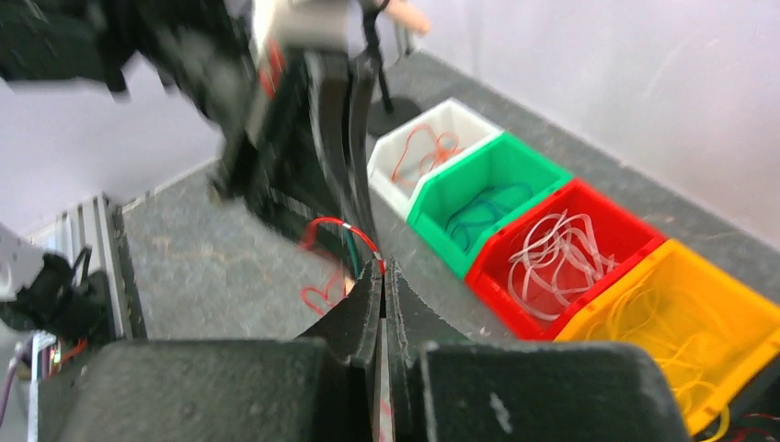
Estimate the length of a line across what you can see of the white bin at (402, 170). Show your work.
Physical size ≈ 19.0 cm
Edges: (377, 192), (470, 108)
Size in pixels = sqrt((470 - 377)^2 + (192 - 108)^2) = 125 px
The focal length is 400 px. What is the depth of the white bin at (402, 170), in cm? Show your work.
Distance from the camera = focal length * physical size / size in pixels = 400 * 19.0 / 125 = 60.8 cm
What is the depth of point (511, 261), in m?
0.499
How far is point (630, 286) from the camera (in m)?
0.389
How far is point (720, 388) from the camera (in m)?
0.322
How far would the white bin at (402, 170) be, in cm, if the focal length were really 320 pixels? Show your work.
Distance from the camera = focal length * physical size / size in pixels = 320 * 19.0 / 125 = 48.6 cm
